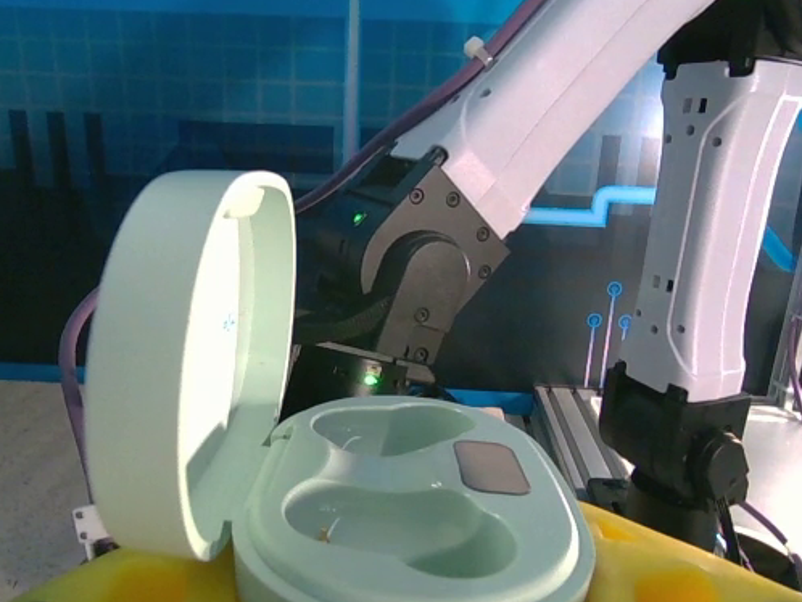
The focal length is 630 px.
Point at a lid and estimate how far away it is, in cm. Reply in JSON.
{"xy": [168, 470], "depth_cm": 6.4}
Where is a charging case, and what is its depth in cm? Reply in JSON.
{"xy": [347, 575], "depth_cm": 6.5}
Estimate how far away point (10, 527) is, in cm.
46.7
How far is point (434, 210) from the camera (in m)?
0.27
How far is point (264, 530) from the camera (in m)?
0.07
